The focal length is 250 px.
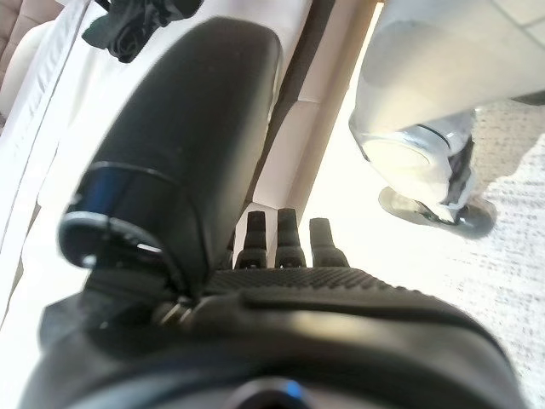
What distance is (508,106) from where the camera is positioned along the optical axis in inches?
21.40

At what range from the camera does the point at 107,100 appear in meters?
0.553

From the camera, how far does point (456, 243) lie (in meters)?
0.553
